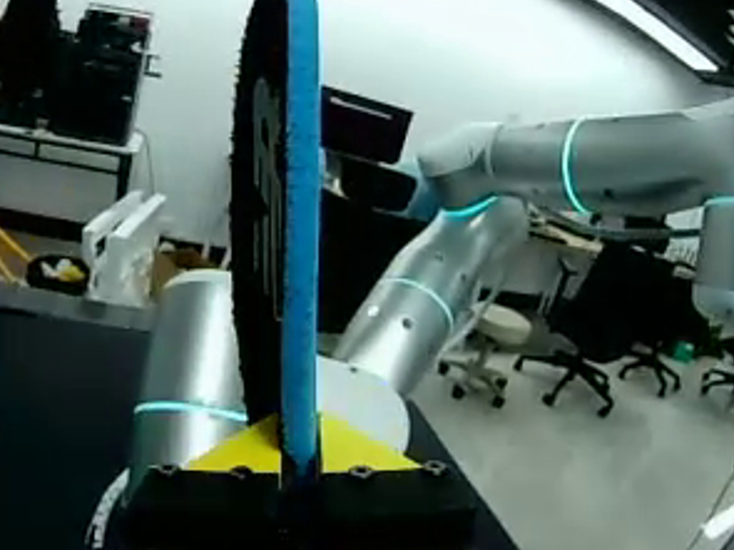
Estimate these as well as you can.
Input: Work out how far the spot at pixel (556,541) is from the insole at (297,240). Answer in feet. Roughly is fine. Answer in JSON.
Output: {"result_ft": 7}
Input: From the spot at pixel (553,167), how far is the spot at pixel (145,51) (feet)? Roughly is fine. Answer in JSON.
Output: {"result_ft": 8}
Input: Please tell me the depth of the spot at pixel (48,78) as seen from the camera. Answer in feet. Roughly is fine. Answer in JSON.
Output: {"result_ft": 7}
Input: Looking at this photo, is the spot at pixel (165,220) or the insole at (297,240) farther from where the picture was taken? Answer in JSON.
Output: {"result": "spot at pixel (165,220)"}
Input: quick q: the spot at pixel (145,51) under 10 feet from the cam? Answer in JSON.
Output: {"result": true}
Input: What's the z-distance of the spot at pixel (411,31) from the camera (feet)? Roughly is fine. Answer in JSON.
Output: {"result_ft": 10}
